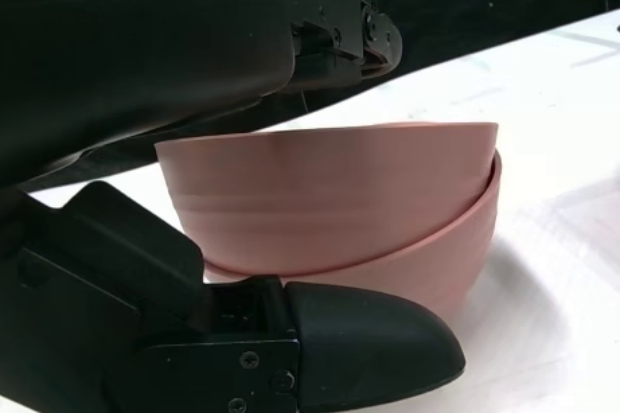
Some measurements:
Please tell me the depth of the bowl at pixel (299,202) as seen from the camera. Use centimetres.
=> Around 13.4 centimetres.
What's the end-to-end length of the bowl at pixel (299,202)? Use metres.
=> Estimated 0.091 metres.
